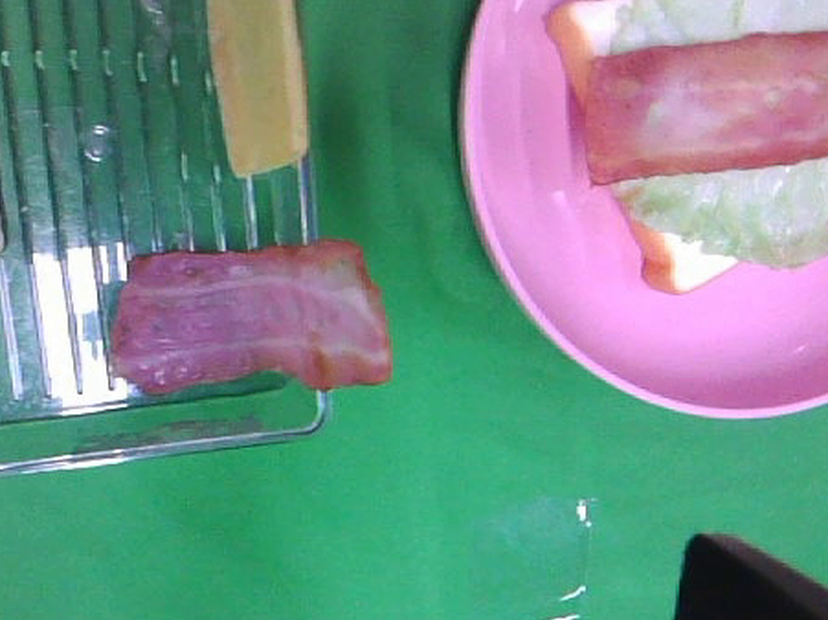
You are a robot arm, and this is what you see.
(1) Suppose the photo fades out column by column, beginning on the right. Is the sandwich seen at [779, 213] gone before the middle of the picture?
Solution: Yes.
(2) If a divider were set up midway between the bacon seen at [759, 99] and the cheese, which compartment would the cheese end up in, from the camera's view: left or right?
Solution: Left.
(3) If objects in the photo were listed from top to bottom, which of the cheese or the sandwich would come earlier?
Solution: The cheese.
(4) When listing objects in order starting from the image's left edge, does the sandwich come before or after the gripper?
Solution: After.
(5) If the cheese slid steadily leftward across the picture while the bacon stayed put, would their side-to-side gap shrink at first?
Solution: No.
